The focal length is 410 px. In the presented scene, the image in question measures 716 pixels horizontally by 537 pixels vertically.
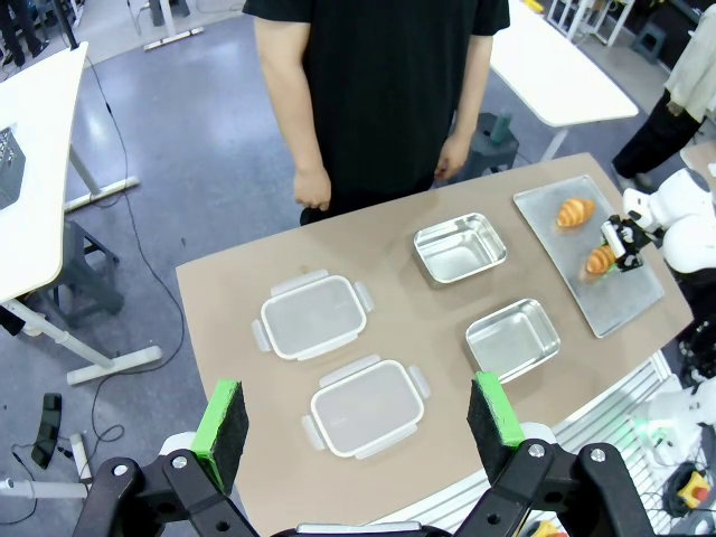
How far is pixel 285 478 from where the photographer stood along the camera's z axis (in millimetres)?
639

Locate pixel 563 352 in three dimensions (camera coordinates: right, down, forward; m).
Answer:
(0.441, 0.169, 0.785)

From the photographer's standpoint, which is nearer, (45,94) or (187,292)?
(187,292)

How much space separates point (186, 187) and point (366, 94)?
158.7 centimetres

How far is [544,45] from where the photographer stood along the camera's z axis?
4.541 feet

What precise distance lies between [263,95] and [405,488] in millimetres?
2363

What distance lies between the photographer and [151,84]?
2.366m

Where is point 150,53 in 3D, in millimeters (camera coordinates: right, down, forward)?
(-1626, -1736, 2562)

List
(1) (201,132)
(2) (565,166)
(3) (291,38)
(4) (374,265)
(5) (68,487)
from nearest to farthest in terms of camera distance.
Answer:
(3) (291,38), (4) (374,265), (2) (565,166), (5) (68,487), (1) (201,132)

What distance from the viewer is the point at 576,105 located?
3.938 feet

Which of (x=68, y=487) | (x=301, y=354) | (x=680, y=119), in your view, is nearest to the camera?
(x=301, y=354)

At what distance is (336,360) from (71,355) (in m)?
1.536

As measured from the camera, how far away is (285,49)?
60.3cm

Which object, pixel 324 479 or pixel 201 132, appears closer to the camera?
pixel 324 479

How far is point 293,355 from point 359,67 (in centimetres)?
53.1

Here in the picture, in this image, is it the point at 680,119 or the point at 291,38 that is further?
the point at 680,119

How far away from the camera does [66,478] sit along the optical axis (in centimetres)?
127.8

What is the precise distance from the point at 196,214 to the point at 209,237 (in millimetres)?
168

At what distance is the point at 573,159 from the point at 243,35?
2700 mm

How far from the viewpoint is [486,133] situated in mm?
1730

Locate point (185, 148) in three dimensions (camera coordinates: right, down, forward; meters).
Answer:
(-0.985, -0.721, 2.102)

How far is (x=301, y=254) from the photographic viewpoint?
839 mm

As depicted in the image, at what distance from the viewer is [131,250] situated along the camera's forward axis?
179.5 cm
